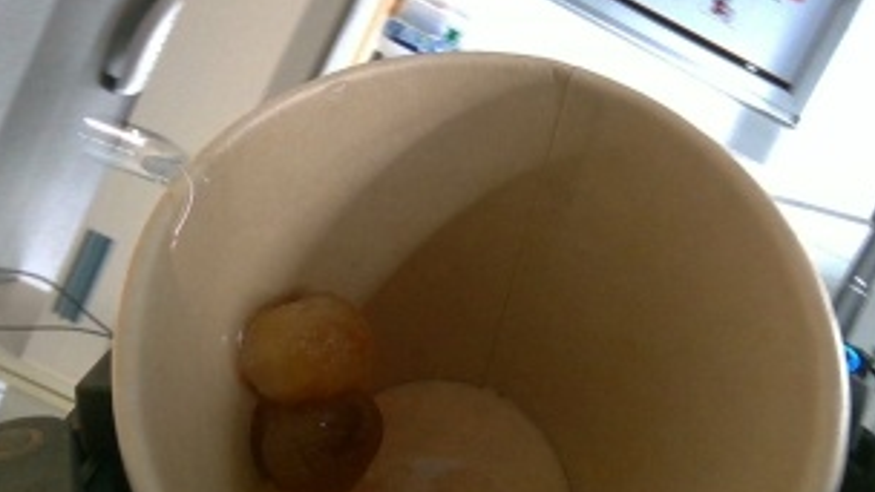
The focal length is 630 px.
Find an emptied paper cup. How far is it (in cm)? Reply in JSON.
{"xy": [565, 257], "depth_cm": 11.9}
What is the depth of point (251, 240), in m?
0.09
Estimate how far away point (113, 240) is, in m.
1.41
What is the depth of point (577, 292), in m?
0.12
